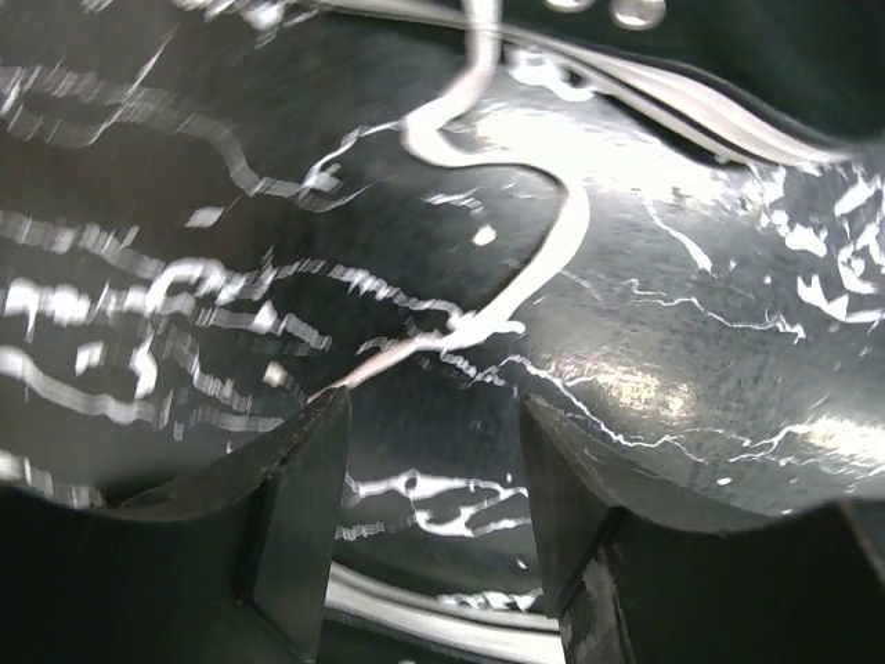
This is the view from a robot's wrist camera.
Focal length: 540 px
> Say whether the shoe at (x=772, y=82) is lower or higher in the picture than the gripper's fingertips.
higher
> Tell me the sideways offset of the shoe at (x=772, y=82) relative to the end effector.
right 8.5 centimetres
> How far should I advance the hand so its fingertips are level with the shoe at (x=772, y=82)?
5.6 centimetres
